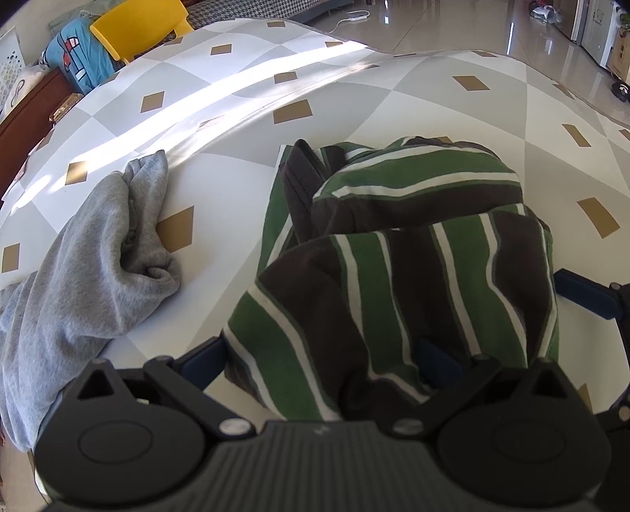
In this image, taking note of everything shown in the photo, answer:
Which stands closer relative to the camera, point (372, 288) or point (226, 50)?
point (372, 288)

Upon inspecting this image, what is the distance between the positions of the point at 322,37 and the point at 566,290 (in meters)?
0.704

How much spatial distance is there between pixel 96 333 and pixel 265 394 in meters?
0.143

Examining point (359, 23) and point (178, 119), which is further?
point (359, 23)

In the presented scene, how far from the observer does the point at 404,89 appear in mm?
303

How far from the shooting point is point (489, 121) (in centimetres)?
26.6

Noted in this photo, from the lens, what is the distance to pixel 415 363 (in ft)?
0.441

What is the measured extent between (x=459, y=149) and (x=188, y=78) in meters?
0.516

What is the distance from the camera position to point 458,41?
1.003m

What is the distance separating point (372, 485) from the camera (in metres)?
0.041

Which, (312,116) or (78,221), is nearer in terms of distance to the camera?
(78,221)

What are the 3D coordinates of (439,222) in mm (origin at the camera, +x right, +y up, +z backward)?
(69, 28, -160)

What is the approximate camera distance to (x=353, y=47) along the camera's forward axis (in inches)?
20.56

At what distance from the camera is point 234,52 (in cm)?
45.8

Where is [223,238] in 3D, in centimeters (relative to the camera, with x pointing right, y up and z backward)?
(-7.7, 2.6, -22.1)

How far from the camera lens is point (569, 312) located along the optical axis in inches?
5.78

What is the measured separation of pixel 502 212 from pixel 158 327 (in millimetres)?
245

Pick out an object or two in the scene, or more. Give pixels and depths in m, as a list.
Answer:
- checked tablecloth (243, 90): 0.445 m
- grey sweatshirt (86, 252): 0.180 m
